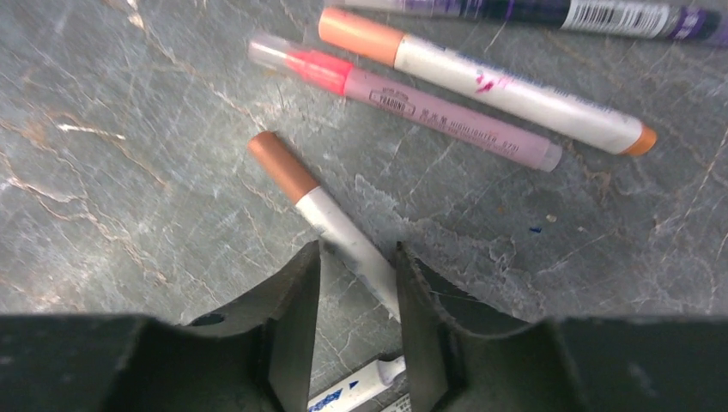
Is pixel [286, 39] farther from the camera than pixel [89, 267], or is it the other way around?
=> Pixel [89, 267].
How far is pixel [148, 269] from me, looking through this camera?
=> 173 mm.
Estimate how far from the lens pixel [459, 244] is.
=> 150 mm.
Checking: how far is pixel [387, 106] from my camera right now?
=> 138 mm.
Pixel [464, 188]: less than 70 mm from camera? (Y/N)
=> N.
